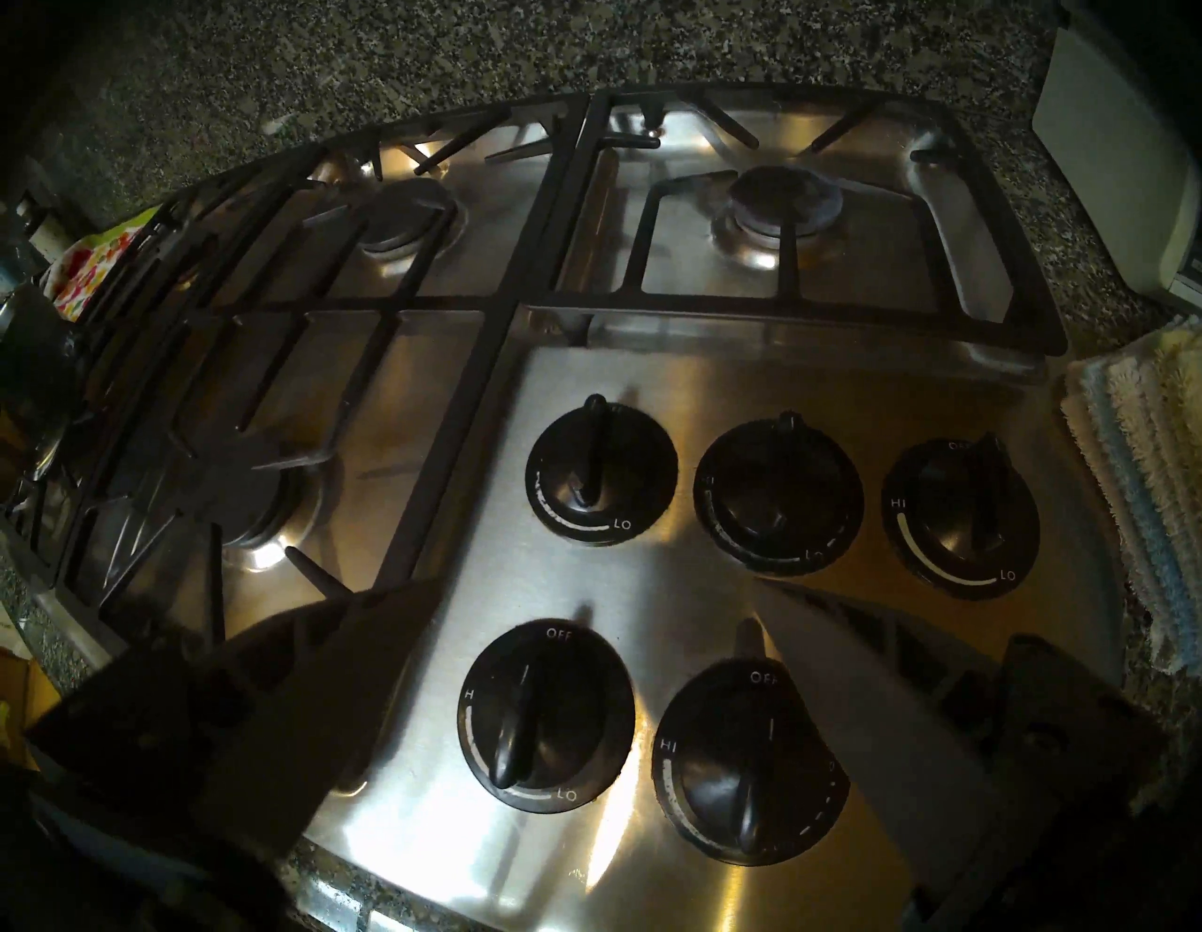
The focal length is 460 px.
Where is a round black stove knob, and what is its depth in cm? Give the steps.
Pixel: (544, 700)
Opposite edges: (536, 621), (555, 812)
Apparent size = √((555 - 536)² + (812 - 621)²) = 192 px
Physical size ≈ 6.8 cm
Depth = focal length × physical size / apparent size = 460 × 6.8 / 192 = 16.3 cm
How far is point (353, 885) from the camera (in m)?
0.153
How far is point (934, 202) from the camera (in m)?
0.240
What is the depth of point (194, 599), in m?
0.224
